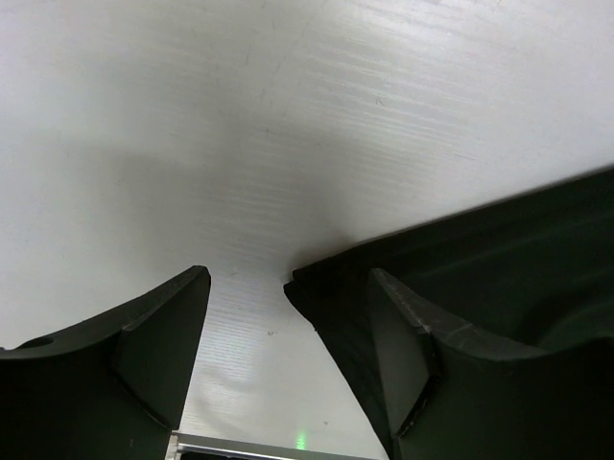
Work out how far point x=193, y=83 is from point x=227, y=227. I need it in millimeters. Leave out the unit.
60
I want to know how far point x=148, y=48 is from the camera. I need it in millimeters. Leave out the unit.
118
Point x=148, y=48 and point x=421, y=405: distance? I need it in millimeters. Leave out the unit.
127
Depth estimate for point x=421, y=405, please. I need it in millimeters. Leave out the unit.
83
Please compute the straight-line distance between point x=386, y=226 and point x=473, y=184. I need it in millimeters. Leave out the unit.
38
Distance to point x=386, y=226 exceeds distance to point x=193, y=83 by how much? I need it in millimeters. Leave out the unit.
34
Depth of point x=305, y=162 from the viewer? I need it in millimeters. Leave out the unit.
142
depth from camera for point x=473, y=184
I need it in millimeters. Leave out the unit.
146
